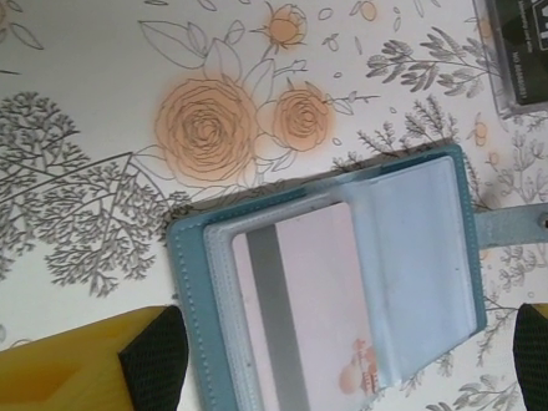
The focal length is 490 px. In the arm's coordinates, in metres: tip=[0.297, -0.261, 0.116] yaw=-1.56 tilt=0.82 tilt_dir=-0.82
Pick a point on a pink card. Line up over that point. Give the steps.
Pink card: at (299, 270)
Spot straight below the gripper: (178, 265)
Error right in the image: about 0.045 m
Error up in the image: about -0.006 m
Image right, in the arm's axes = (cos(yaw), sin(yaw)) = (cos(-1.56), sin(-1.56)) = (0.011, -1.000)
Image up, in the arm's axes = (-sin(yaw), cos(yaw)) = (1.000, 0.011)
Move = error right * image right + error up * image up = 0.045 * (0.011, -1.000) + (-0.006) * (1.000, 0.011) = (-0.006, -0.045) m
Target = tip + move = (0.297, -0.261) + (-0.006, -0.045) = (0.291, -0.306) m
Length of the move = sqrt((-0.006)^2 + (-0.045)^2) = 0.045 m
Lined up before the move (within 0.02 m)? 0.045 >= 0.02, so no
